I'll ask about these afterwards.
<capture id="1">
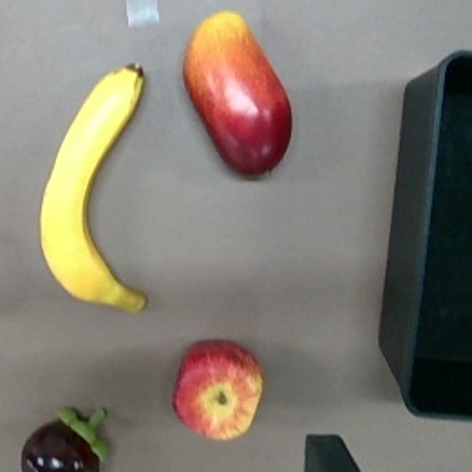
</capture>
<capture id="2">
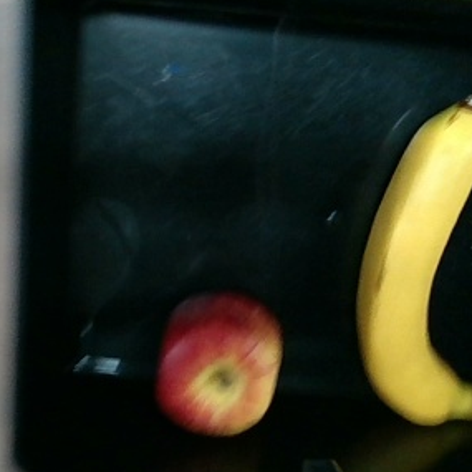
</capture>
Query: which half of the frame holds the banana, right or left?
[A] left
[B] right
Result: B
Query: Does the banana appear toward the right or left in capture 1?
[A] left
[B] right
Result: A
